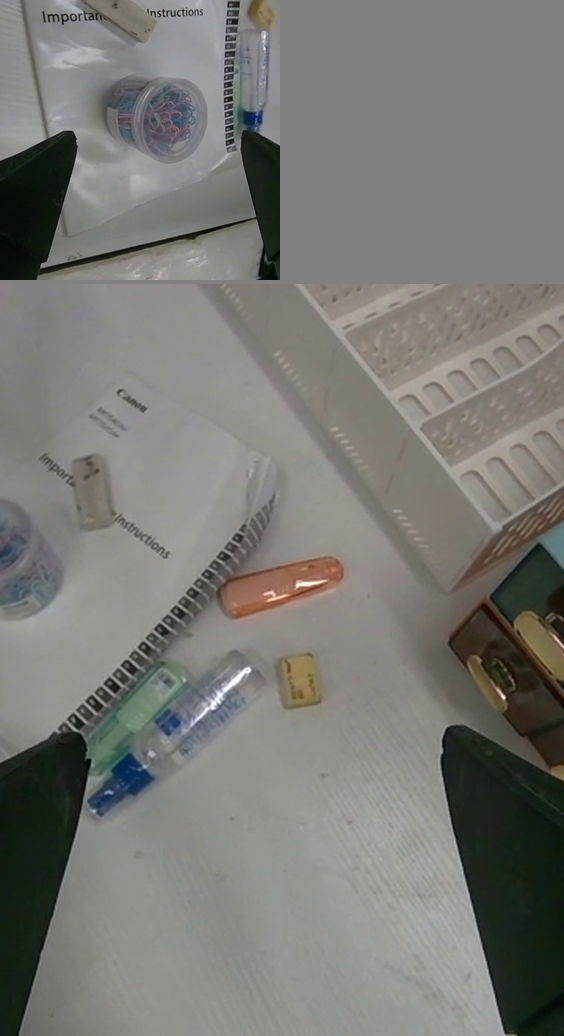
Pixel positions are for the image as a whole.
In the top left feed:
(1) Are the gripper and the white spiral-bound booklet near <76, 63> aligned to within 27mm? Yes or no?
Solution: no
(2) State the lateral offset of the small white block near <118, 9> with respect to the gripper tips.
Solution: left by 30mm
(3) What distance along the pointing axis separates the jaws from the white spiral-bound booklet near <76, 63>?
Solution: around 73mm
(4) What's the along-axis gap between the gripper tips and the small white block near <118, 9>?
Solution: around 107mm
